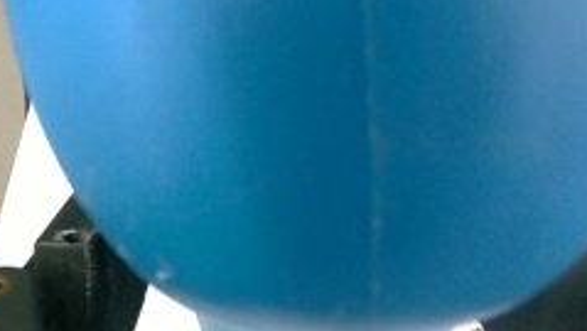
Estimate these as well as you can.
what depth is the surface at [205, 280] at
roughly 2.4 in
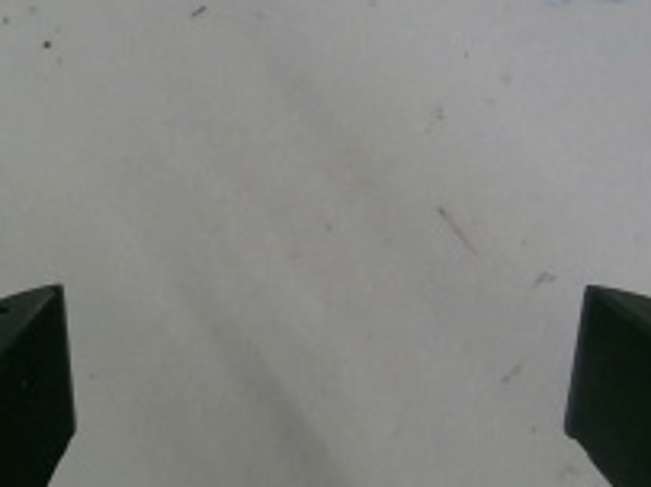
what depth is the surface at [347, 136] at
roughly 7.4 in
